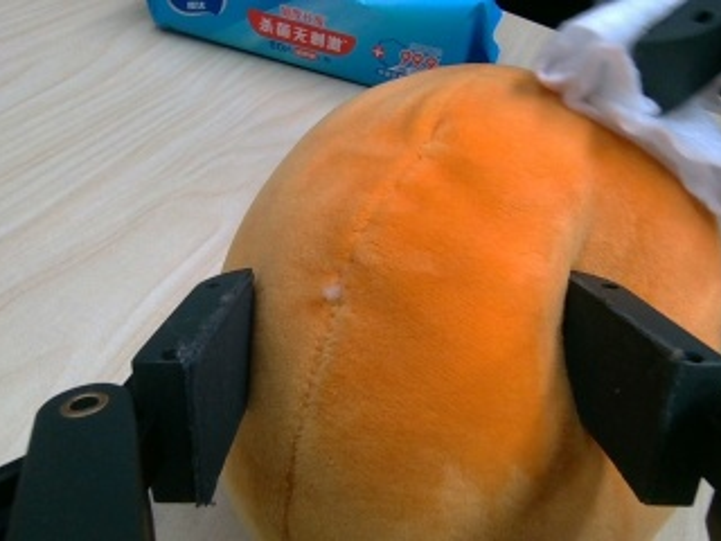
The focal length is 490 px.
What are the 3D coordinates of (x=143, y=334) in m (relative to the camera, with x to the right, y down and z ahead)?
(-0.073, 0.022, 0.164)

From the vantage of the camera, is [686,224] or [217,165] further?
[217,165]

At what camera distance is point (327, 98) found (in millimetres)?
275

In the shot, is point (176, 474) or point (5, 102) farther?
point (5, 102)

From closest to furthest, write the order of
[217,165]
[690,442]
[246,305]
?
[690,442], [246,305], [217,165]

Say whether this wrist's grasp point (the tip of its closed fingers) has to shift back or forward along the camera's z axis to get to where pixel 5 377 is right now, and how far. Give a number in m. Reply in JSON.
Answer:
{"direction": "forward", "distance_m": 0.035}

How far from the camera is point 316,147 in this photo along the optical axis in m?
0.097

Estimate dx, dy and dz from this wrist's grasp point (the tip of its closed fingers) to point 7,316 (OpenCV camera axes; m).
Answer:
(-0.127, 0.009, 0.047)

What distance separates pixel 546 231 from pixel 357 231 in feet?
0.101

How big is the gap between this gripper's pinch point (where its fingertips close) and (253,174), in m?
0.136

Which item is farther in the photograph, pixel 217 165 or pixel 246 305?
pixel 217 165

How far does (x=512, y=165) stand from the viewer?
0.081 m

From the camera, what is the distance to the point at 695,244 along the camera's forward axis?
8.7 cm

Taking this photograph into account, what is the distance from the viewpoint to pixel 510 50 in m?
0.358

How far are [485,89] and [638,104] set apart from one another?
0.106 feet

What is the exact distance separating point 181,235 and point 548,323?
0.155 m

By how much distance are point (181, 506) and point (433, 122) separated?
11.7 cm

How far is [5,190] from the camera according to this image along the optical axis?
19.3 cm

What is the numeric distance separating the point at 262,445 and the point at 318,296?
1.06 inches

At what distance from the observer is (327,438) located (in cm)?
7.5

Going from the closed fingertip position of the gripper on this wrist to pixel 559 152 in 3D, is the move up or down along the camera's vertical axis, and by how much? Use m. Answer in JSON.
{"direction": "up", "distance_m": 0.027}

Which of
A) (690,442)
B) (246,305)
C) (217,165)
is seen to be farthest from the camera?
(217,165)

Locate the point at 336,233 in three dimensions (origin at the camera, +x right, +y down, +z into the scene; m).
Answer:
(-0.004, -0.006, 0.081)

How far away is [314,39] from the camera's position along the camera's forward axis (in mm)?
268

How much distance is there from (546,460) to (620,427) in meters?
0.013

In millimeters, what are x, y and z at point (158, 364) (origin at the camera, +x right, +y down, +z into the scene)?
(-27, 12, 64)

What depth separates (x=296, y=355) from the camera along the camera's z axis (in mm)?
80
